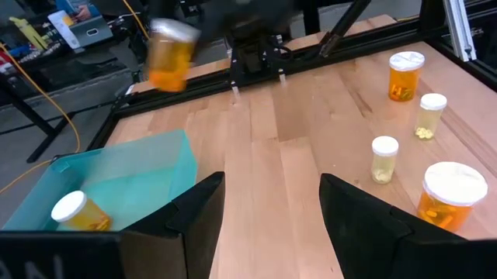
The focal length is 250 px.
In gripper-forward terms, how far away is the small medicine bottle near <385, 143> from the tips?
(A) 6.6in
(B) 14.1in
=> A
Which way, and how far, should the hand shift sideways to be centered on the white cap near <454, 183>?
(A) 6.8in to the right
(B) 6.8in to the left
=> A
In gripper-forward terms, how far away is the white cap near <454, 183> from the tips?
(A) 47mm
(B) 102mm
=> B
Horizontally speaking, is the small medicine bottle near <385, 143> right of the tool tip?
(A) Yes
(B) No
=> A
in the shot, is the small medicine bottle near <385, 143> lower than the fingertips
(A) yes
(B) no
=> B
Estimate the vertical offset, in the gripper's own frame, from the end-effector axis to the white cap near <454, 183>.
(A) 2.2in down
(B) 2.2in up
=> A
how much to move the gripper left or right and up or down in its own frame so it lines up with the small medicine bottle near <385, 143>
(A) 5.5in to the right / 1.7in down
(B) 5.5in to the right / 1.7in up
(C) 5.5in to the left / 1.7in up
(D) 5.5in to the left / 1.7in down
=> A
